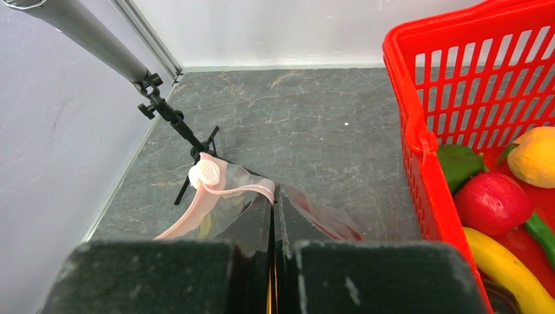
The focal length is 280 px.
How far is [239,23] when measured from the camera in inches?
24.92

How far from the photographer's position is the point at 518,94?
33.6 cm

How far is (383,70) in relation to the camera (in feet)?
1.894

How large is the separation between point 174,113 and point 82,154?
339mm

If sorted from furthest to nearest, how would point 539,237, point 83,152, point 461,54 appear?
point 83,152
point 539,237
point 461,54

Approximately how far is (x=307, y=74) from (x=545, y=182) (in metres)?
0.447

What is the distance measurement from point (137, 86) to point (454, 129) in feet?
1.508

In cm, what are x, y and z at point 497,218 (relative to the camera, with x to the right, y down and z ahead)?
(25.6, 7.0, 32.4)

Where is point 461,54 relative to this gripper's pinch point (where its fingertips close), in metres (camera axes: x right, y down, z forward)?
(0.195, -0.125, 0.143)

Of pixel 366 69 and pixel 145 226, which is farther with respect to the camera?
pixel 366 69

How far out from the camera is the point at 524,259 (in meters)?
0.342

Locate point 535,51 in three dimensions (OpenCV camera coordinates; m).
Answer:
(0.280, -0.115, 0.304)

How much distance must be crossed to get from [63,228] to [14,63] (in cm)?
33.6

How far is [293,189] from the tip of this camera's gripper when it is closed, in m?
0.310

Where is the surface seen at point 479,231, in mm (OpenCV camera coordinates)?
(251, 90, 346)

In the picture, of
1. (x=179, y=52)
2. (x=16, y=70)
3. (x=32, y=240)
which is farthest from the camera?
(x=179, y=52)

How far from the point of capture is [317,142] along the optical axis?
0.533 metres

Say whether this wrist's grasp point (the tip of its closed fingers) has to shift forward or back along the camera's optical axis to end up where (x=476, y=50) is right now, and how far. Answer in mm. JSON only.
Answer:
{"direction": "forward", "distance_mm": 140}

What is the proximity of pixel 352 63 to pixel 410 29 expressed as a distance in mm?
346

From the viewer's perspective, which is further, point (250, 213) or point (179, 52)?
point (179, 52)

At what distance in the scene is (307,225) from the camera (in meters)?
0.090

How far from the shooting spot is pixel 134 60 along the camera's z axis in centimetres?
36.9

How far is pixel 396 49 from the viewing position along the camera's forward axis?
266 mm

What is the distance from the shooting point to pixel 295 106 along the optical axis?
59.4 centimetres

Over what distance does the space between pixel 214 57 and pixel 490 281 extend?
71.7 centimetres

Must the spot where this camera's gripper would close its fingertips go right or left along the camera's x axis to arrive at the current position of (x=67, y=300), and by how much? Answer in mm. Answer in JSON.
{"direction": "left", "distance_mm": 21}

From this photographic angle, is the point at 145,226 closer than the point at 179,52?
Yes
